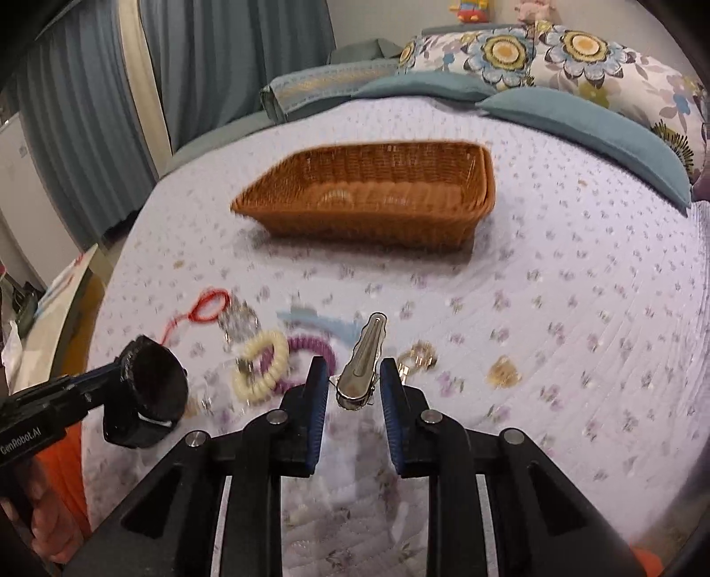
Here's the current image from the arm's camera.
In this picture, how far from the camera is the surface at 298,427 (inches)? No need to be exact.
3 in

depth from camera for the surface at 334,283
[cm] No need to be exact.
25 cm

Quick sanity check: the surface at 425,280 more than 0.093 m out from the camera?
yes

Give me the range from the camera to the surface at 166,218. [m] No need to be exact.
0.46 m

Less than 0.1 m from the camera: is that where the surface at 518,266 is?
no

